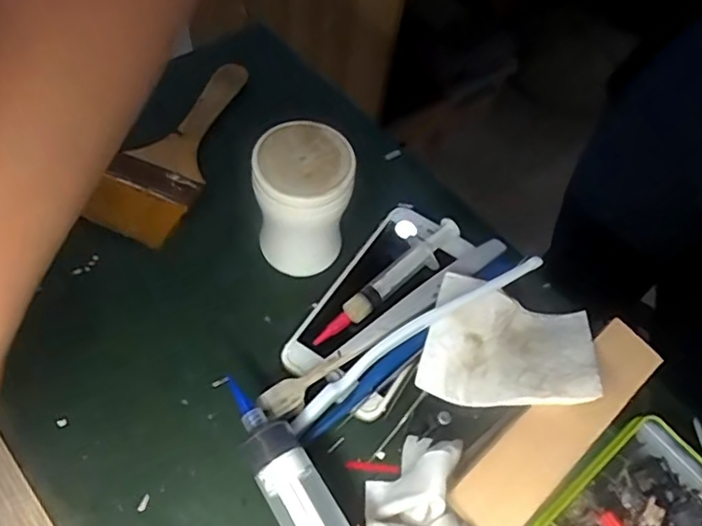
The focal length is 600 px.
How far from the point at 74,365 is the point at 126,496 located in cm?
7.8

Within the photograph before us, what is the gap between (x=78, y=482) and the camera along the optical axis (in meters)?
0.295

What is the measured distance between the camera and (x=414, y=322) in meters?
0.327

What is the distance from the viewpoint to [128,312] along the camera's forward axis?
34.6cm

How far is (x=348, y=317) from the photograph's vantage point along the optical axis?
33.8 centimetres

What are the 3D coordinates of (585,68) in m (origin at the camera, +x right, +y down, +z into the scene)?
(0.519, -0.431, 1.318)

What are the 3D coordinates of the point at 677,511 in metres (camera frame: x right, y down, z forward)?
(0.170, 0.129, 0.310)

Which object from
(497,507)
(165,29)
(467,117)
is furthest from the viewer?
(467,117)

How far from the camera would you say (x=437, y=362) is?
1.051ft

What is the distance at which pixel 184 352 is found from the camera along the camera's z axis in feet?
1.108

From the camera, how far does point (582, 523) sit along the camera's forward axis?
0.301 meters

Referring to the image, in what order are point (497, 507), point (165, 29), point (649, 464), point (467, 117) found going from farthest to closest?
1. point (467, 117)
2. point (649, 464)
3. point (497, 507)
4. point (165, 29)

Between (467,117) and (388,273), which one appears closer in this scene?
(388,273)

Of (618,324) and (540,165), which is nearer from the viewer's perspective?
(618,324)

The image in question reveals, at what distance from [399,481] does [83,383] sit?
0.176 m

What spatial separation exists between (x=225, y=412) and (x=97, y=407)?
6.7cm

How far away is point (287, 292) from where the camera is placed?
361 mm

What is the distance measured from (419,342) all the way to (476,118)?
3.711 ft

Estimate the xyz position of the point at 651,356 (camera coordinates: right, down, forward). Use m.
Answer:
(0.170, 0.053, 0.337)

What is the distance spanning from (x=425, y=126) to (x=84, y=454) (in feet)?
3.281

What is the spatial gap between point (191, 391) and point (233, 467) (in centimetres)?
4.7

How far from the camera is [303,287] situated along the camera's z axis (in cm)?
36.3

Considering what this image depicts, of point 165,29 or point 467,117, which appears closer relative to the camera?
point 165,29
